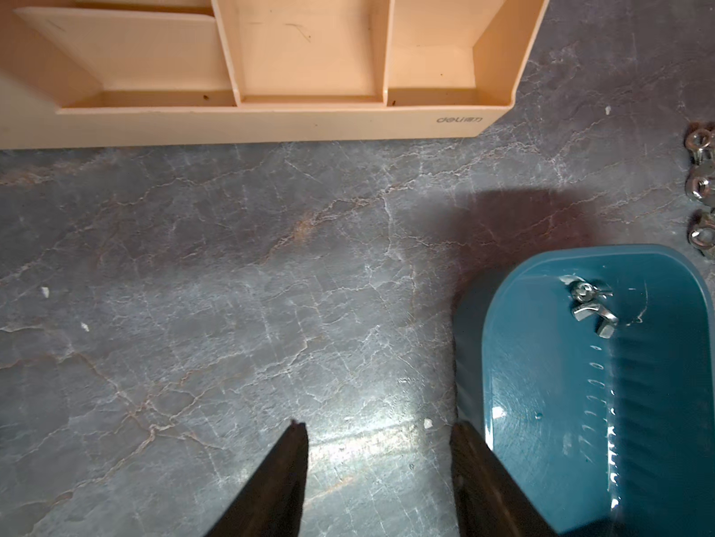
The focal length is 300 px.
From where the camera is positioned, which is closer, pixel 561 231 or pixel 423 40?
pixel 423 40

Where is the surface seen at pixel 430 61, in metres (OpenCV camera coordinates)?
(0.053, -0.140, 0.213)

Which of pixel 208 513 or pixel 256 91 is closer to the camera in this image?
pixel 256 91

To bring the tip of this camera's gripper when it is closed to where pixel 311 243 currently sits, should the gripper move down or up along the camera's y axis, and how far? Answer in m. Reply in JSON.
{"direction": "up", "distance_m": 0.066}

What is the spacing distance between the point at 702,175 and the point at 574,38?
164 mm

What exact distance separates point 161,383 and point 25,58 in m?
0.166

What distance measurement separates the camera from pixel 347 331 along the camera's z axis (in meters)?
0.217

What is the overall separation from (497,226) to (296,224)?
154 millimetres

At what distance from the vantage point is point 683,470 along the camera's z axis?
198 mm

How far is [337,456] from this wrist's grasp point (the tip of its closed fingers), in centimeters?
14.3

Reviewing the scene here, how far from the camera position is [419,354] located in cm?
22.3

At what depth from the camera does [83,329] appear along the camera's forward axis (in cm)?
19.8

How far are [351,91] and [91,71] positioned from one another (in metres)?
0.138

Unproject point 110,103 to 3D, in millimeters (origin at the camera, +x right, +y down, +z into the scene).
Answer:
(-141, -89, 183)

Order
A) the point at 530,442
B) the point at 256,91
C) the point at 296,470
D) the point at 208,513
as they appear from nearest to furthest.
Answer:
the point at 296,470 → the point at 256,91 → the point at 208,513 → the point at 530,442

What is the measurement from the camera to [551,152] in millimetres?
236

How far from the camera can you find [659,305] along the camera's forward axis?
204 millimetres

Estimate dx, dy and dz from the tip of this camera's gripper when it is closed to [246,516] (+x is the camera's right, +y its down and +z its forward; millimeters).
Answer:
(-30, -2, -32)

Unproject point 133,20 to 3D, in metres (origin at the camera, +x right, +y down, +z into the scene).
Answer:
(-0.098, -0.102, 0.139)

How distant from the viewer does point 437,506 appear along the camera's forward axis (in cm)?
22.4

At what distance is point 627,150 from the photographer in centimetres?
24.5

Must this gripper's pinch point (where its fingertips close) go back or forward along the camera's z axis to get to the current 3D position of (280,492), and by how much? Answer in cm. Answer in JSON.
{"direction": "back", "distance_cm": 2.3}

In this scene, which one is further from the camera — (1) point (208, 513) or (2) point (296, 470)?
(1) point (208, 513)

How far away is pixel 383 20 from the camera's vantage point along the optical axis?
154 millimetres

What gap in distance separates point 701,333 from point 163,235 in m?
0.356

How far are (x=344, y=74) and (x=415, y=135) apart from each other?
0.062 m

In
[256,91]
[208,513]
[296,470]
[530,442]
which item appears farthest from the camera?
[530,442]
